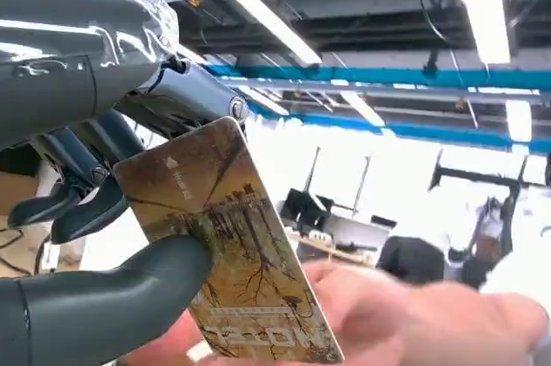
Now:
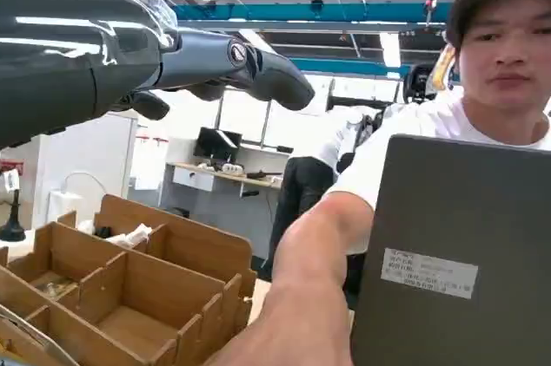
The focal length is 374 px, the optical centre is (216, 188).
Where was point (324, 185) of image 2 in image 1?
[434, 272]
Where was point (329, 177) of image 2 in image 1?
[440, 264]
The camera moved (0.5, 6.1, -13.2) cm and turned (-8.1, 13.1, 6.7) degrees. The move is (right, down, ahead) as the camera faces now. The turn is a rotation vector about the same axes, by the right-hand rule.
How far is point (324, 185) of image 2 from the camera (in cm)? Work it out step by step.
Same point in image 1: (434, 272)
Lens distortion: small
With the camera's turn undone = (434, 272) rotated by (8.1, -13.1, -6.7) degrees = (333, 194)
Parallax in x = 333 - 324 = 9 px, too small to triangulate
Estimated depth ≈ 215.3 cm
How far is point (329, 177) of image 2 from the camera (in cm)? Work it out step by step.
Same point in image 1: (440, 264)
Lens distortion: small
With the camera's turn undone = (440, 264) rotated by (8.1, -13.1, -6.7) degrees = (338, 186)
Parallax in x = 338 - 329 = 9 px, too small to triangulate
Estimated depth ≈ 212.3 cm
